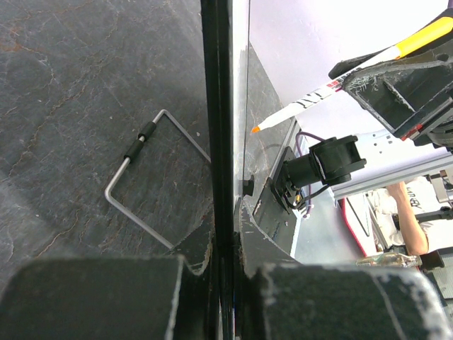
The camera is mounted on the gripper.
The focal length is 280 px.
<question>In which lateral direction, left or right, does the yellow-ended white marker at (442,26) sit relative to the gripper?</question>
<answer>Right.</answer>
